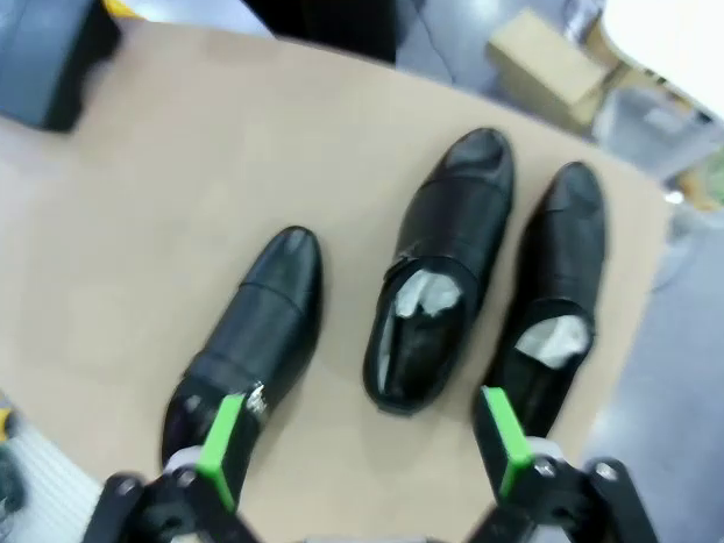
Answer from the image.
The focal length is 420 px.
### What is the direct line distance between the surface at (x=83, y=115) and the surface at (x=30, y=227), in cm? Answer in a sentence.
The segment joining the surface at (x=83, y=115) and the surface at (x=30, y=227) has a length of 17.4 centimeters.

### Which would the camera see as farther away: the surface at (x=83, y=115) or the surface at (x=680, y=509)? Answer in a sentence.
Between the surface at (x=83, y=115) and the surface at (x=680, y=509), the more distant from the lens is the surface at (x=680, y=509).

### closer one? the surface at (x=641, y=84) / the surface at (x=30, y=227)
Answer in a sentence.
Looking at the surface at (x=641, y=84) and the surface at (x=30, y=227), what sits nearer the lens is the surface at (x=30, y=227).

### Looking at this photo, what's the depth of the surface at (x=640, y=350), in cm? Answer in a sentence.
Judging by eye, the surface at (x=640, y=350) is 115.9 centimeters from the camera.

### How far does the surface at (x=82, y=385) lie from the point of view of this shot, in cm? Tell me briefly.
The depth of the surface at (x=82, y=385) is 42.8 centimeters.

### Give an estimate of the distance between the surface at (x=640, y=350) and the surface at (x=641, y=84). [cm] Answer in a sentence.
The Euclidean distance from the surface at (x=640, y=350) to the surface at (x=641, y=84) measures 87.2 centimeters.

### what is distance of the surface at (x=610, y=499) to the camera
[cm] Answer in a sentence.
From the viewpoint of this photo, the surface at (x=610, y=499) is 7.2 centimeters away.

